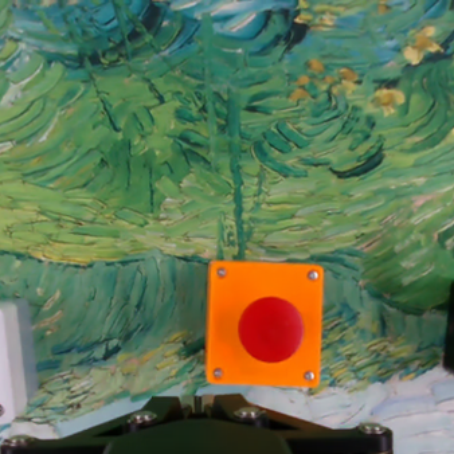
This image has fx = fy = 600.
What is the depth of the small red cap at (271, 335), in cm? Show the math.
Actual size ≈ 3.9 cm
Opposite edges: (271, 297), (271, 361)
Apparent size = 361 - 297 = 64 px
Depth = focal length · actual size / apparent size = 600 · 3.9 / 64 = 36.6 cm
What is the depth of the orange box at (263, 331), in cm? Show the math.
Actual size ≈ 7.7 cm
Opposite edges: (262, 384), (266, 263)
Apparent size = √((266 - 262)² + (384 - 263)²) = 121 px
Depth = focal length · actual size / apparent size = 600 · 7.7 / 121 = 38.2 cm
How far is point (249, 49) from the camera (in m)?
0.45
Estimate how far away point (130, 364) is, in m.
0.45
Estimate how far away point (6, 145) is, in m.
0.44
